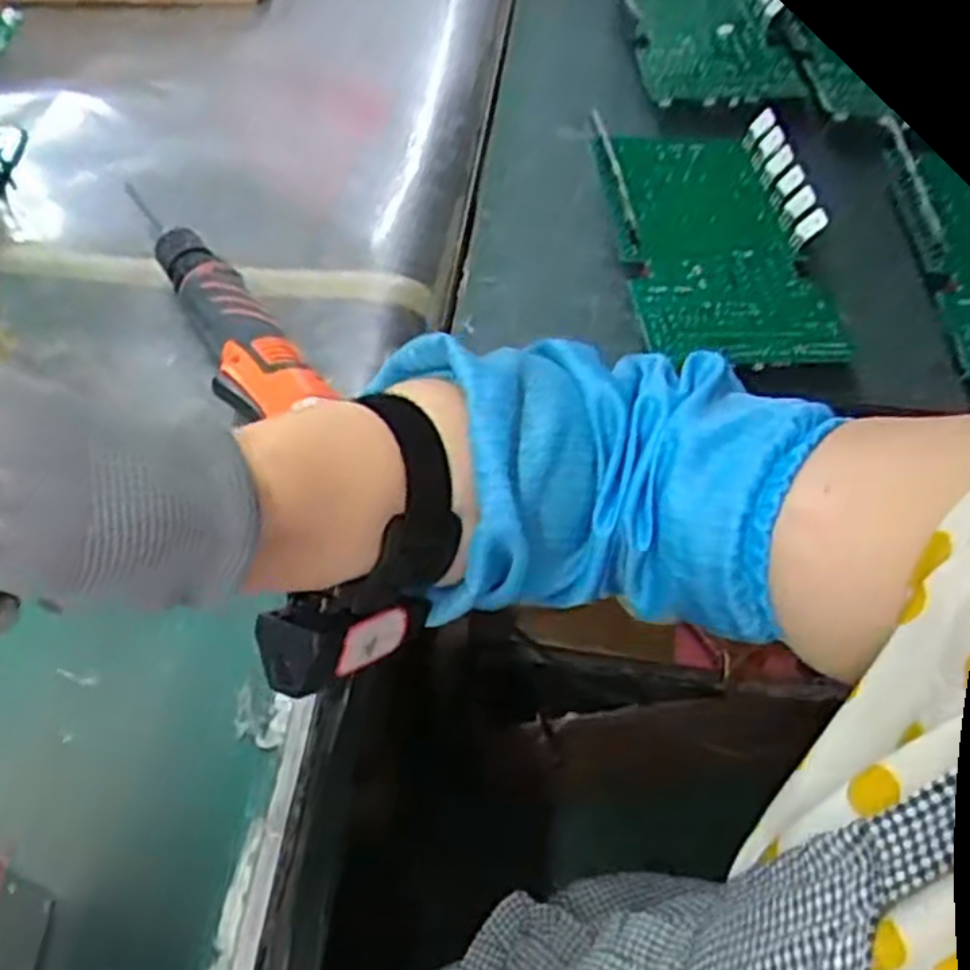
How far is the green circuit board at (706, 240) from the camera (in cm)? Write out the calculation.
Endpoints: (592, 112), (848, 360)
True span: about 24.4 cm
Span in pixels = sqrt((848 - 592)^2 + (360 - 112)^2) = 356 px
Focal length: about 910 px
Distance from the camera = focal length * true span / span in pixels = 910 * 24.4 / 356 = 62.4 cm
